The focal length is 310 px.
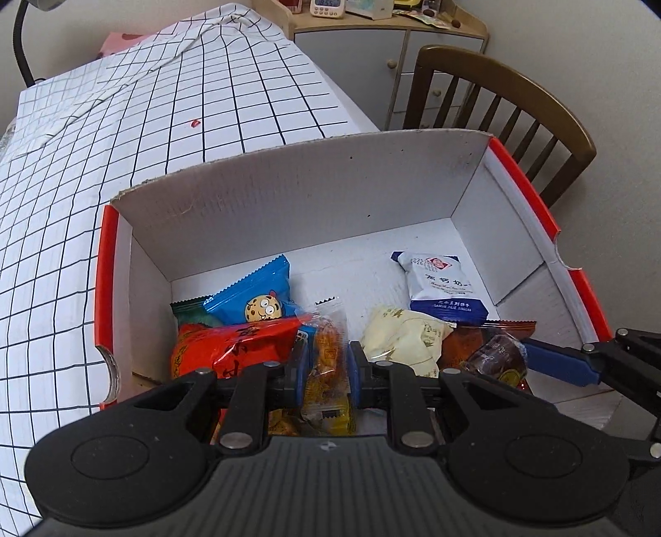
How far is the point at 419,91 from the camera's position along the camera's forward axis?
2.006 feet

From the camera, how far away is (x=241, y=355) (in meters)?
0.146

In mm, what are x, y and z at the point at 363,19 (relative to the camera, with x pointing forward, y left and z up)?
(531, -84, 594)

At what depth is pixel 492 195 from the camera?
0.217 m

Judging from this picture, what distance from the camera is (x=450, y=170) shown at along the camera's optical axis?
0.226 m

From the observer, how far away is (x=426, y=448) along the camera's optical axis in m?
0.055

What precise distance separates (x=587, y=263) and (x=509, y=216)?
72.0 centimetres

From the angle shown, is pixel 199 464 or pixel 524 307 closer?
pixel 199 464

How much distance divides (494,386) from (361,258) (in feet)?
0.629

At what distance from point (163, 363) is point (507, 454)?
198mm

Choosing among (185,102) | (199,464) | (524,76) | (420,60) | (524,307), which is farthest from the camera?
(420,60)

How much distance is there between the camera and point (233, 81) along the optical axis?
0.404 m

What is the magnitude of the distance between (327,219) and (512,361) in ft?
0.549

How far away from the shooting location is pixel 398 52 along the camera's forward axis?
0.605 m

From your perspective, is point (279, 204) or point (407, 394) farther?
point (279, 204)

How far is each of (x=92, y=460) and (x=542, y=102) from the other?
2.545 ft

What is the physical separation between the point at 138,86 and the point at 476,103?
30.86 inches

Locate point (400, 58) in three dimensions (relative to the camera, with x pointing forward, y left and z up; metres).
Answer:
(0.623, -0.185, 0.547)

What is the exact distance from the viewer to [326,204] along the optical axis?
0.740 feet

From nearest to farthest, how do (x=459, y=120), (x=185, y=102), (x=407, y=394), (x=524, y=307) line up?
(x=407, y=394) < (x=524, y=307) < (x=185, y=102) < (x=459, y=120)

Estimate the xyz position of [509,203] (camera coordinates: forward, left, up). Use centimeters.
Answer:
(19.8, -13.6, 5.4)

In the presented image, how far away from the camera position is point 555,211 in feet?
2.263

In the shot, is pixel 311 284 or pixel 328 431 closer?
pixel 328 431
